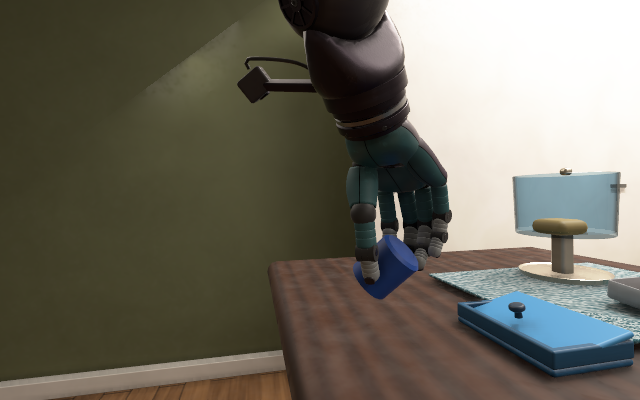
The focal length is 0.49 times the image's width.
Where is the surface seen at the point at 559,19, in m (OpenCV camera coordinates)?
(1.258, -0.948, 1.706)

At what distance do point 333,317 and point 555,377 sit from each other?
0.30m

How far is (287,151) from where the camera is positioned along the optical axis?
189.4cm

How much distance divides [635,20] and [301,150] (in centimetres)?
199.7

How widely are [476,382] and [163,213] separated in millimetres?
1745

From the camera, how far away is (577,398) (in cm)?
31.7

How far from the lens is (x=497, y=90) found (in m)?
1.63

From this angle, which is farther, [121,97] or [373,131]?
[121,97]

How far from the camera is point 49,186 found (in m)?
1.65

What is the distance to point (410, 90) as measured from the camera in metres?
1.54

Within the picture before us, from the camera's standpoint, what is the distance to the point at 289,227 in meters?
1.90

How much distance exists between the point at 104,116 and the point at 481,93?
1935 mm

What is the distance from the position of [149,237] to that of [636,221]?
8.832ft

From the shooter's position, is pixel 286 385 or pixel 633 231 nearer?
pixel 286 385

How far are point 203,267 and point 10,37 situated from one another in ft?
4.89

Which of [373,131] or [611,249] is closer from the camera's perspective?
[373,131]

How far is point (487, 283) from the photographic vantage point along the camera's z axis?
67.0cm

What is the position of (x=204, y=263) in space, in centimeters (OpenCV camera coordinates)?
(-64.2, 35.3, 180.5)

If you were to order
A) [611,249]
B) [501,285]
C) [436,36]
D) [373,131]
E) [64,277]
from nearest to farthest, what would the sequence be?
1. [373,131]
2. [501,285]
3. [436,36]
4. [64,277]
5. [611,249]

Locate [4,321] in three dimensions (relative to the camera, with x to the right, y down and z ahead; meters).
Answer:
(-1.570, 0.604, 1.617)

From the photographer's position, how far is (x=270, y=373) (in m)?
1.81

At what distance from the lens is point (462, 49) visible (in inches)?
62.72

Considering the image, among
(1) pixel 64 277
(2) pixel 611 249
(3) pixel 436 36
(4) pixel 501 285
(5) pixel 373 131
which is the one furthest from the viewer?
(2) pixel 611 249
